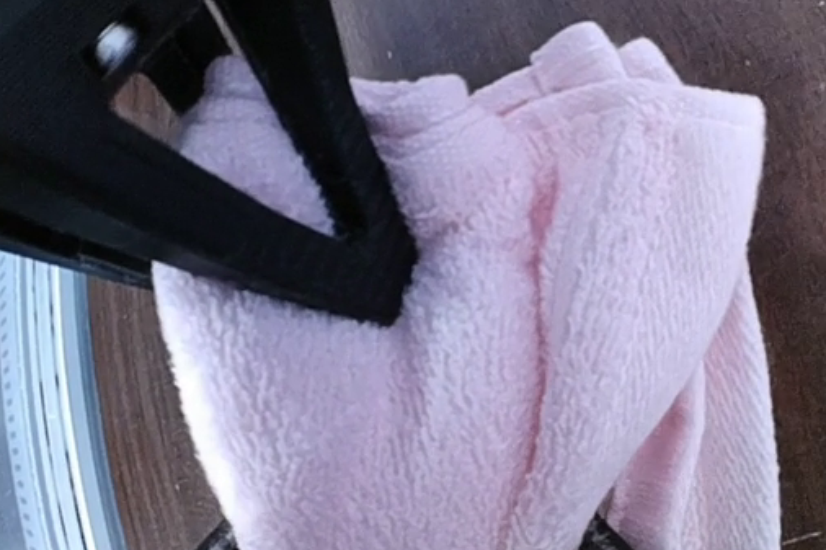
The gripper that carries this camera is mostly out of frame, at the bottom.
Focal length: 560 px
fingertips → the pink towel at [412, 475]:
0.025 meters.
